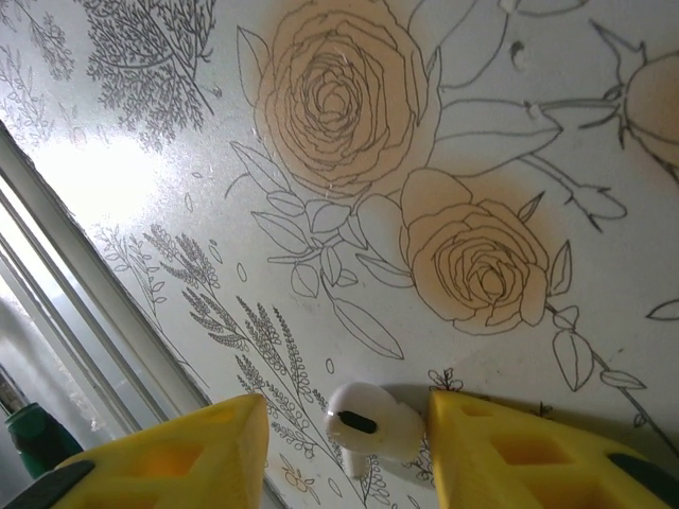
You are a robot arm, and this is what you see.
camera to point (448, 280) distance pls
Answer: 81 millimetres.
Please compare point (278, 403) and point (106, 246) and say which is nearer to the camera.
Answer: Point (278, 403).
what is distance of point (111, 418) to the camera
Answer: 201 millimetres.
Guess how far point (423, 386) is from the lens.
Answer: 93 millimetres.
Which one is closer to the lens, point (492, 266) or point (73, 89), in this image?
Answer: Point (492, 266).
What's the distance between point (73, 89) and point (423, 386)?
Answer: 135 millimetres.
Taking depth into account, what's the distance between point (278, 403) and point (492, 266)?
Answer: 80 millimetres.
